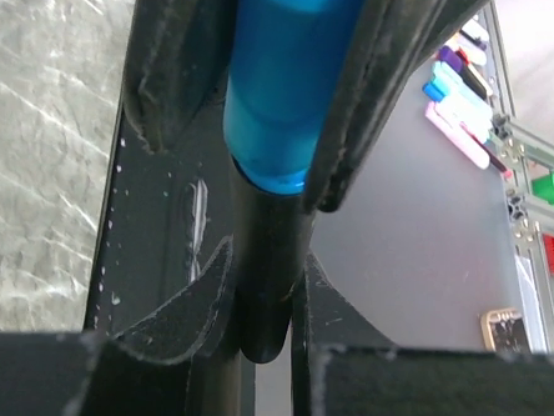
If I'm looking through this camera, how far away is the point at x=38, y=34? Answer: Depth: 34 centimetres.
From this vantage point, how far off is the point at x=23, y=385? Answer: That's 3 centimetres.
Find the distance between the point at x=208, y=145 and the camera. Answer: 39 centimetres or so.
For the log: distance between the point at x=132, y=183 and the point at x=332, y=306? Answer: About 28 centimetres.
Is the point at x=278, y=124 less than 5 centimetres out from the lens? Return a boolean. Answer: False
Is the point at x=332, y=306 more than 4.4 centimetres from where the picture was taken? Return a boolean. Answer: True
